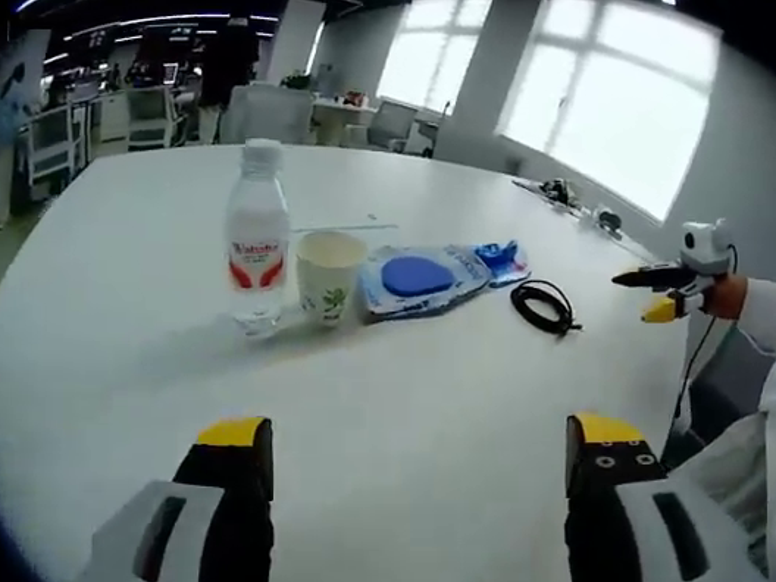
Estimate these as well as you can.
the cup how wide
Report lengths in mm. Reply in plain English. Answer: Maybe 58 mm.
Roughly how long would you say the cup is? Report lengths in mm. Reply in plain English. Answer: I make the cup about 92 mm.
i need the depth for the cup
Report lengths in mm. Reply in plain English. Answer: It's roughly 255 mm from the lens.
